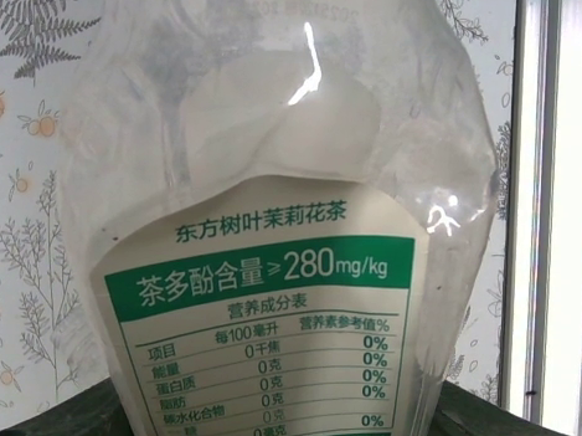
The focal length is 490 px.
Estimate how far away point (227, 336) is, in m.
0.069
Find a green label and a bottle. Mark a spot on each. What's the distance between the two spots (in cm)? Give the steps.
Green label: at (377, 262), depth ≈ 6.6 cm
Bottle: at (278, 188), depth ≈ 5.9 cm
Offset across the image ≈ 1.6 cm
Depth offset = 6.6 - 5.9 = 0.7 cm
Total distance = √(offset across the image² + depth offset²) = √(1.6² + 0.7²) = 1.7 cm
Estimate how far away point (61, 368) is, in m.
0.327
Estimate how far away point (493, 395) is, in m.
0.281
